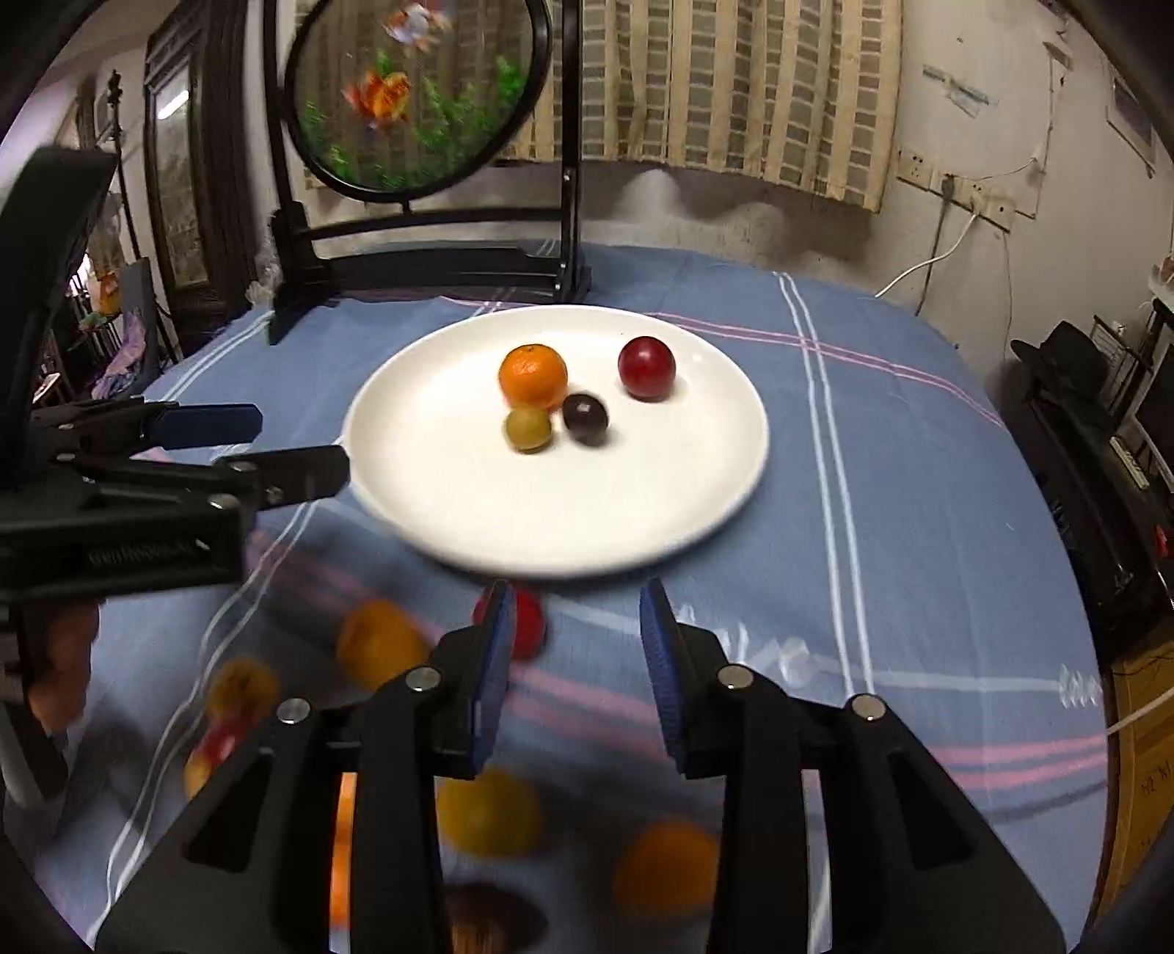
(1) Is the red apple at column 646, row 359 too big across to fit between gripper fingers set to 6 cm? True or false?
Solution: False.
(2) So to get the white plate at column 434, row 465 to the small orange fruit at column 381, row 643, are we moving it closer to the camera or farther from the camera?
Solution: Closer.
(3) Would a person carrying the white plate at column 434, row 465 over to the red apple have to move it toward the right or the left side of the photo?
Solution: Right.
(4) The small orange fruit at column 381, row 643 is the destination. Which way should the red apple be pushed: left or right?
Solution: Left.
